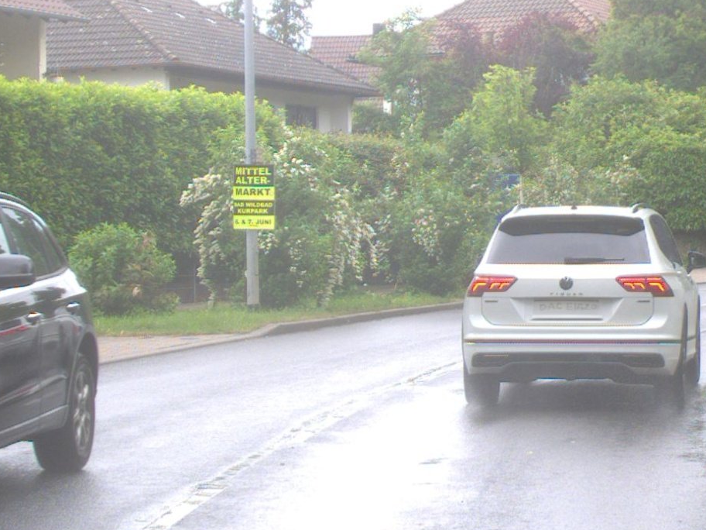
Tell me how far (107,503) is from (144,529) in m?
1.06

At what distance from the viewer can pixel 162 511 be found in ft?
44.8

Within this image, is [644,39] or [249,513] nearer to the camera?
[249,513]

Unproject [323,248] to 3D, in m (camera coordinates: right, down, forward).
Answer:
(-0.41, -0.23, 36.90)

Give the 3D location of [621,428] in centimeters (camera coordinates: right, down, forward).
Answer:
(200, 121, 1976)

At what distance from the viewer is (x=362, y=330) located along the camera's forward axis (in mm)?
33963

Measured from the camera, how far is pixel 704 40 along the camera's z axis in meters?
79.0

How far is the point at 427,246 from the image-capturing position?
43170mm

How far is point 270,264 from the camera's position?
3758 centimetres

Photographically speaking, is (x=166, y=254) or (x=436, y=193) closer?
(x=166, y=254)

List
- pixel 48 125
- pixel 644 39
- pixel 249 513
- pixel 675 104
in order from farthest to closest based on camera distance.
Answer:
pixel 644 39 > pixel 675 104 > pixel 48 125 > pixel 249 513

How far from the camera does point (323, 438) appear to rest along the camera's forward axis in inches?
731

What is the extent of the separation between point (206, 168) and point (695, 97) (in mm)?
28031

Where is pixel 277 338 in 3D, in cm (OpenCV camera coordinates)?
(-89, 87, 3164)

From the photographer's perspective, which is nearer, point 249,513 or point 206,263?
point 249,513

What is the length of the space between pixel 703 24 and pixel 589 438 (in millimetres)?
60140

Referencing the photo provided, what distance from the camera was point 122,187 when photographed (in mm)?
39325

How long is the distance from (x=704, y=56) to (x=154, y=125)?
41.1 meters

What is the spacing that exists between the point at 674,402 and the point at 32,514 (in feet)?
24.3

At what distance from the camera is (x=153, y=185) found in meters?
40.1

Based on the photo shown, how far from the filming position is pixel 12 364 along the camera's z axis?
1399cm

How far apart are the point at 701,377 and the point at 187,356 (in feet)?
21.6

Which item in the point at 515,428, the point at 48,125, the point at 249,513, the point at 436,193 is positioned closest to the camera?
the point at 249,513
